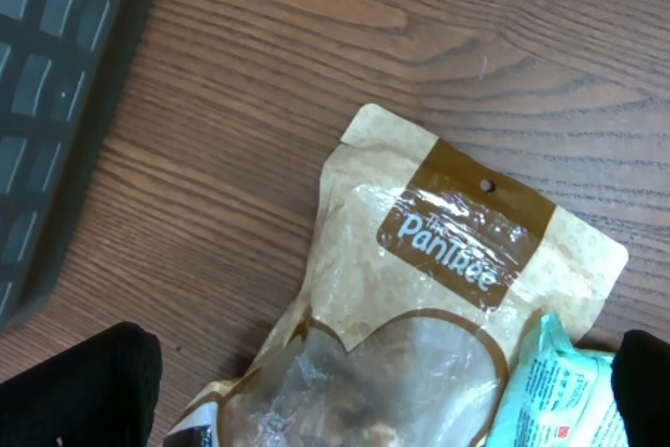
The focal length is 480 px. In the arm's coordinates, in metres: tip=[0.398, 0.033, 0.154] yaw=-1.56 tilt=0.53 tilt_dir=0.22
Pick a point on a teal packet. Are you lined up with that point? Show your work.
Teal packet: at (559, 412)
Spot straight below the gripper: (412, 268)
Gap right in the picture ≈ 0.066 m
Gap up in the picture ≈ -0.061 m
Picture right, in the arm's axes = (cos(yaw), sin(yaw)) = (cos(-1.56), sin(-1.56)) = (0.011, -1.000)
Picture up, in the arm's axes = (-sin(yaw), cos(yaw)) = (1.000, 0.011)
Move = gap right · picture right + gap up · picture up = 0.066 · (0.011, -1.000) + (-0.061) · (1.000, 0.011) = (-0.060, -0.067) m
New position = tip + move = (0.398, 0.033) + (-0.060, -0.067) = (0.338, -0.034) m
Length of the move = √((-0.060)² + (-0.067)²) = 0.090 m
Lined up (within 0.02 m)? 0.090 ≥ 0.02, so no
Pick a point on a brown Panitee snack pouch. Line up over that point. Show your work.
Brown Panitee snack pouch: at (450, 255)
Spot straight below the gripper: (412, 268)
Gap right in the picture ≈ 0.017 m
Gap up in the picture ≈ 0.007 m
Picture right, in the arm's axes = (cos(yaw), sin(yaw)) = (cos(-1.56), sin(-1.56)) = (0.011, -1.000)
Picture up, in the arm's axes = (-sin(yaw), cos(yaw)) = (1.000, 0.011)
Move = gap right · picture right + gap up · picture up = 0.017 · (0.011, -1.000) + 0.007 · (1.000, 0.011) = (0.007, -0.017) m
New position = tip + move = (0.398, 0.033) + (0.007, -0.017) = (0.405, 0.016) m
Length of the move = √(0.007² + (-0.017)²) = 0.018 m
Lined up to begin with (within 0.02 m)? 0.018 < 0.02, so yes
